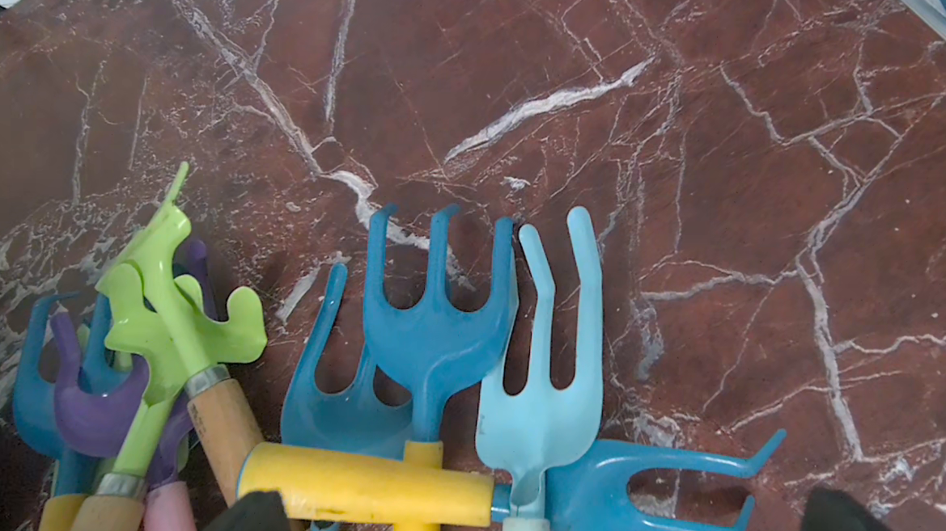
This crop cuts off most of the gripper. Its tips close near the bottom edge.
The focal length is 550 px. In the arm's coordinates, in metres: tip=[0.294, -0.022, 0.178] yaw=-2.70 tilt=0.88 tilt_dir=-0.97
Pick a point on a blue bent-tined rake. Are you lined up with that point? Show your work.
Blue bent-tined rake: pixel (643, 528)
Where the gripper would land if lowered vertically: (606, 485)
Gap right in the picture ≈ 0.013 m
Gap up in the picture ≈ -0.015 m
Picture right, in the arm's axes = (cos(yaw), sin(yaw)) = (cos(-2.70), sin(-2.70)) = (-0.904, -0.427)
Picture up, in the arm's axes = (-sin(yaw), cos(yaw)) = (0.427, -0.904)
Move = gap right · picture right + gap up · picture up = 0.013 · (-0.904, -0.427) + (-0.015) · (0.427, -0.904) = (-0.018, 0.008) m
Goal = tip + move = (0.294, -0.022) + (-0.018, 0.008) = (0.276, -0.014) m
Length of the move = √((-0.018)² + 0.008²) = 0.01970 m
Lined up (within 0.02 m)? 0.01970 < 0.02, so yes
